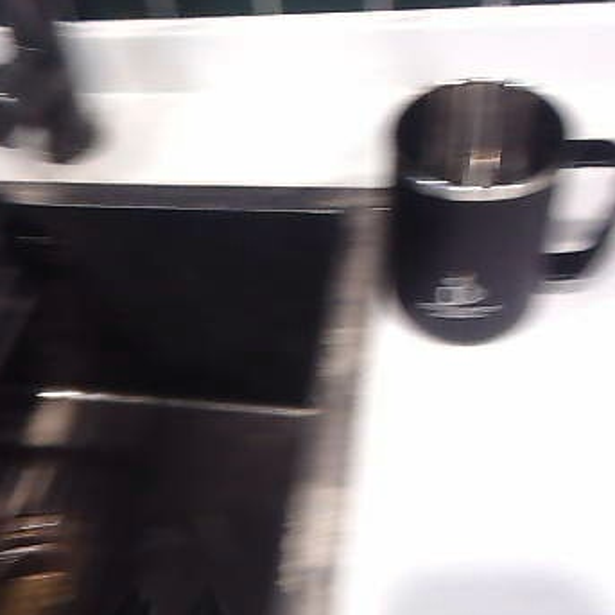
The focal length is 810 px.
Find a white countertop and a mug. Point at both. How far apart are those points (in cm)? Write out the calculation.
White countertop: pixel (603, 470), depth ≈ 37.0 cm
Mug: pixel (477, 210), depth ≈ 35.4 cm
Gap across the image ≈ 13.1 cm
Depth gap = 37.0 - 35.4 = 1.6 cm
Total distance = √(gap across the image² + depth gap²) = √(13.1² + 1.6²) = 13.2 cm
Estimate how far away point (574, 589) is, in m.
0.337
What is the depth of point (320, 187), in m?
0.525
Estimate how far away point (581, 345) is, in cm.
41.8
